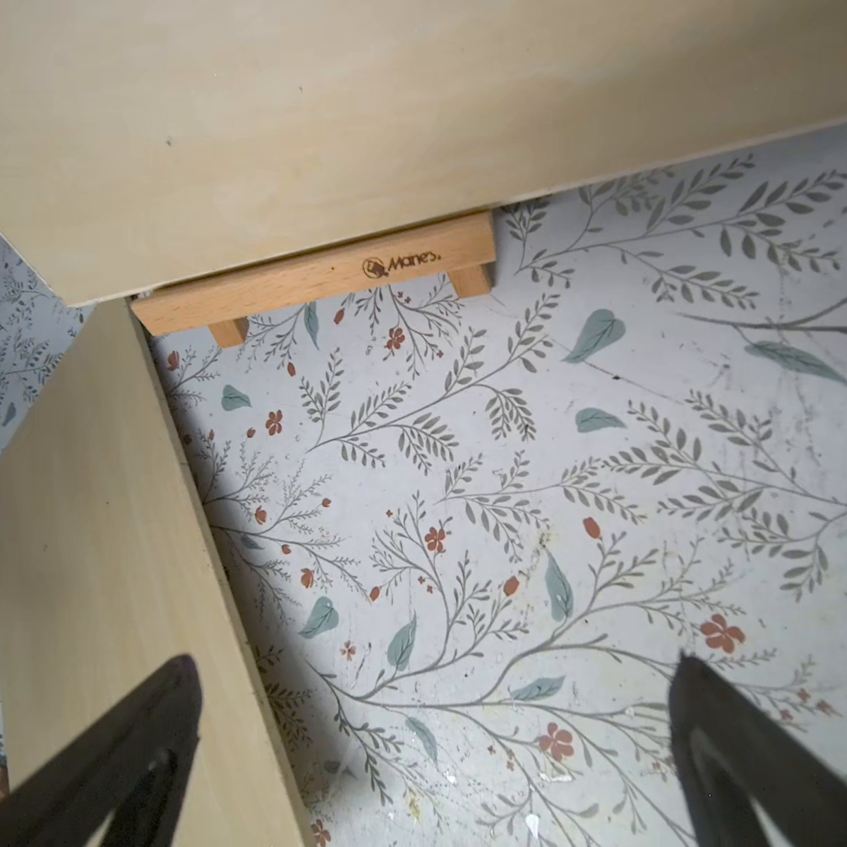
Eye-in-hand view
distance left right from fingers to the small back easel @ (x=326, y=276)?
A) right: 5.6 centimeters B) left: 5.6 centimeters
B
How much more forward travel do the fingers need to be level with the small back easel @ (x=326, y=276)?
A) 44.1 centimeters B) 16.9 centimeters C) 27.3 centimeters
B
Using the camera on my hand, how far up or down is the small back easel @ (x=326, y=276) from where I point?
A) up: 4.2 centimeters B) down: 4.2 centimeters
A
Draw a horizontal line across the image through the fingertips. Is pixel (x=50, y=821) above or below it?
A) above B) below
B
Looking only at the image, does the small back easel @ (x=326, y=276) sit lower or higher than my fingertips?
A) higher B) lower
A
